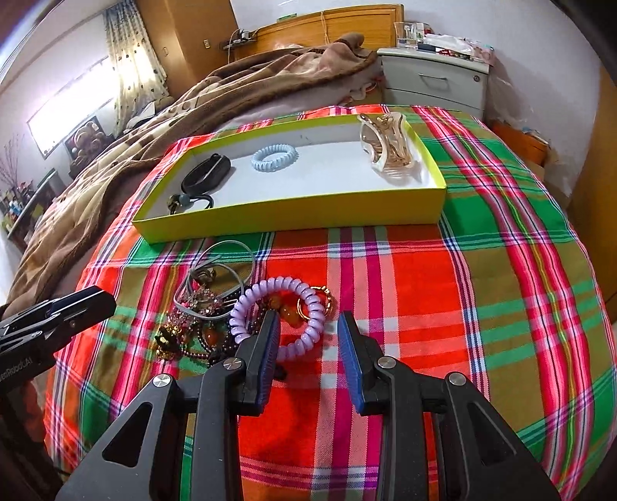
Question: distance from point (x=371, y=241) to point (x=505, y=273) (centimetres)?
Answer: 10.3

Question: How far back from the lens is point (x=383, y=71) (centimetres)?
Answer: 63.5

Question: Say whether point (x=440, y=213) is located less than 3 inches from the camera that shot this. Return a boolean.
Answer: False

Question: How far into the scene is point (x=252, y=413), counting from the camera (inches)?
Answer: 2.5

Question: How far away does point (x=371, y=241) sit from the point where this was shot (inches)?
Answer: 6.3

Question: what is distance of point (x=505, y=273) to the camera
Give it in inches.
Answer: 4.8

